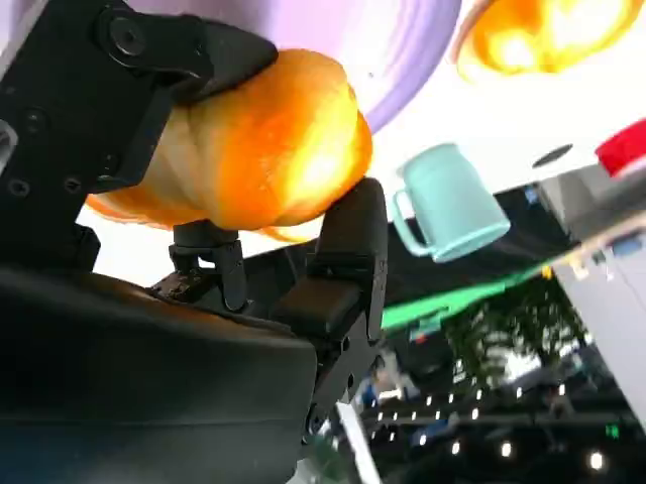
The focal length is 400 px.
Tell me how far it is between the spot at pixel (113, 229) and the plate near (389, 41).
The vector from the spot at pixel (113, 229) to the plate near (389, 41) has a length of 24.2 cm.
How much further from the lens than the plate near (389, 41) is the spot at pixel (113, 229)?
Along the optical axis, the spot at pixel (113, 229) lies beyond the plate near (389, 41) by 9.3 cm.
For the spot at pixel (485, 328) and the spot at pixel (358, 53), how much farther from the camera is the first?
Seen from the camera, the spot at pixel (485, 328) lies further off than the spot at pixel (358, 53) by about 372.8 cm.
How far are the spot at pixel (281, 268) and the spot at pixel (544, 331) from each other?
The actual distance between the spot at pixel (281, 268) and the spot at pixel (544, 331) is close to 379.4 cm.
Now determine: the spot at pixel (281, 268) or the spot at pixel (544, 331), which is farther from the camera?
As for the spot at pixel (281, 268) and the spot at pixel (544, 331), the farther away is the spot at pixel (544, 331).
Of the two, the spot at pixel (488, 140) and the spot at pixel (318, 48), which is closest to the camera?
Between the spot at pixel (488, 140) and the spot at pixel (318, 48), the one closer to the camera is the spot at pixel (318, 48).
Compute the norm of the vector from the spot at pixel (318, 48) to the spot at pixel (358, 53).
A string stretched from the spot at pixel (318, 48) to the spot at pixel (358, 53) would measure 2.5 cm.
